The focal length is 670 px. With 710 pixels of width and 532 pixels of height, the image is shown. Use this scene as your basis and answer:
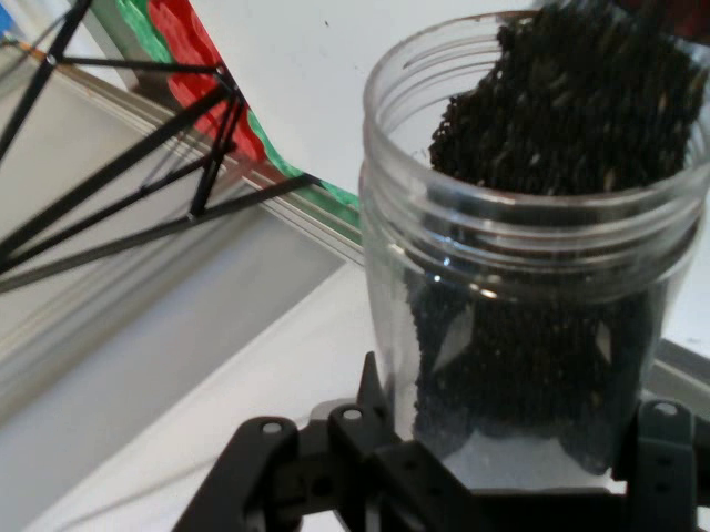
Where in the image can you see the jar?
(531, 255)

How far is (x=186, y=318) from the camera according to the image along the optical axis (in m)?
0.963

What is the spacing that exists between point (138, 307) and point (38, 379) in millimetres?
167

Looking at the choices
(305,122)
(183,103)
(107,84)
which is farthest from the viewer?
(107,84)

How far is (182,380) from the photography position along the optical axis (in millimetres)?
870

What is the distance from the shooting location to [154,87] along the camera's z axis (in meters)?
1.489

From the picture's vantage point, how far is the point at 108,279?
1.042 metres

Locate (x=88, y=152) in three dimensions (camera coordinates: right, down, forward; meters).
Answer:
(-0.597, -0.253, 1.510)

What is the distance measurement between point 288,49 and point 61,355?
2.104 ft

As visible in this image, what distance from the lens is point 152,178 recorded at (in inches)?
48.49

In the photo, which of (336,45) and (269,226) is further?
(269,226)

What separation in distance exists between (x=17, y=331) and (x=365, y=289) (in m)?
0.535

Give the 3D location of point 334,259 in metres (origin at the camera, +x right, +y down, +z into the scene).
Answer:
(-0.030, -0.008, 0.944)

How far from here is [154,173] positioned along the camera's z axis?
3.999 ft

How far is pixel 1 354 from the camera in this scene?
0.969m

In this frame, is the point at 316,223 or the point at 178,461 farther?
the point at 316,223

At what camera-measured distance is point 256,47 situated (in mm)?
621

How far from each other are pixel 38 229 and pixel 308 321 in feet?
1.127
